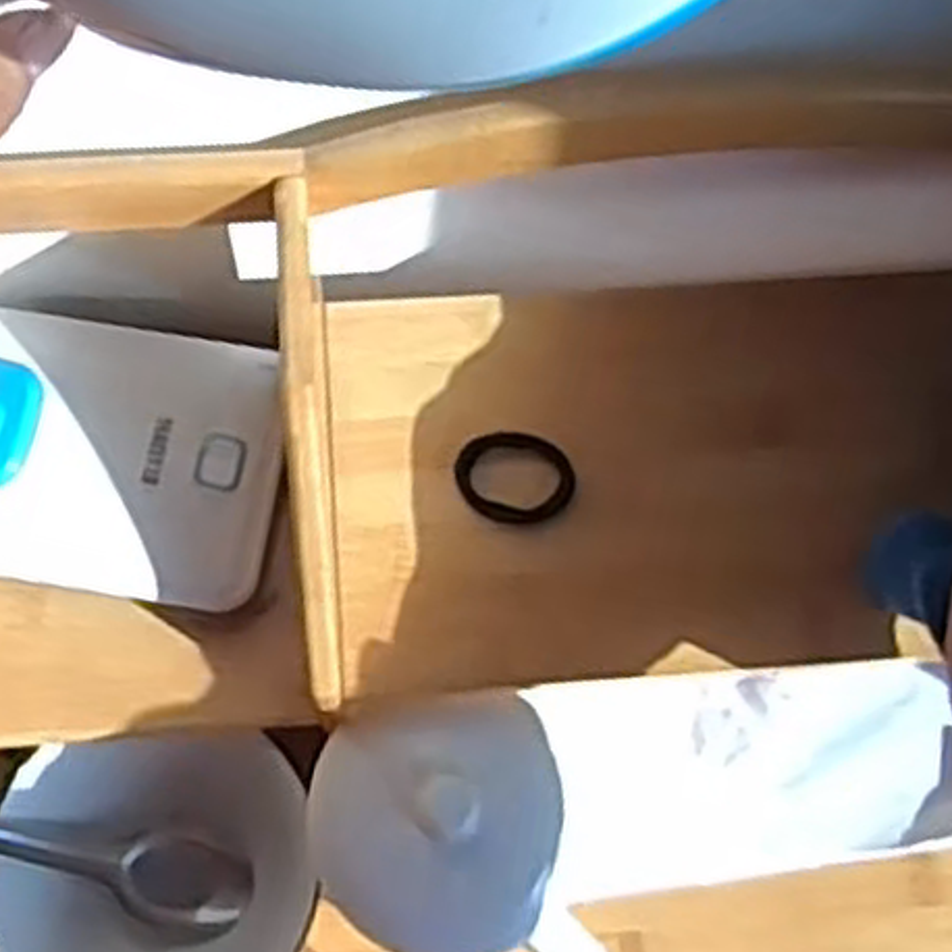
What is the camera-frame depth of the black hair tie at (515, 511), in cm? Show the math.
Edge pixels: (453, 479), (577, 479)
Physical size across the view ≈ 4.6 cm
Size in pixels = 577 - 453 = 124 px
Focal length ≈ 1410 px
Depth = focal length * physical size / size in pixels = 1410 * 4.6 / 124 = 52.3 cm
